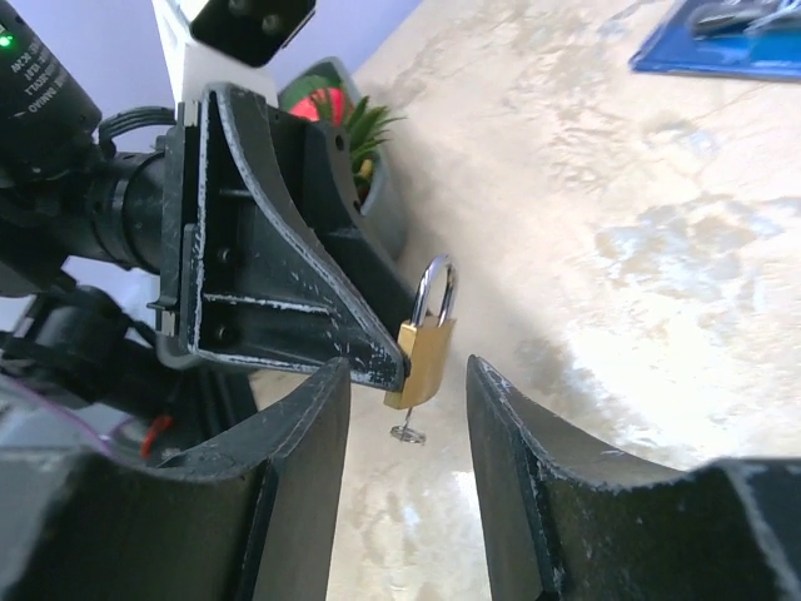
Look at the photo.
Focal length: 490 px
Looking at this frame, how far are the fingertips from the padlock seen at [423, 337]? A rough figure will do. 3 cm.
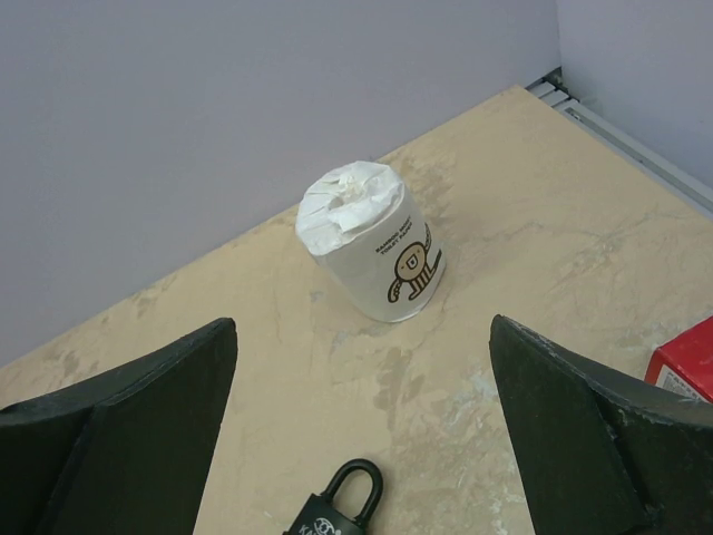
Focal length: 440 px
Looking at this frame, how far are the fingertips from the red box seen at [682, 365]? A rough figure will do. 22 cm.
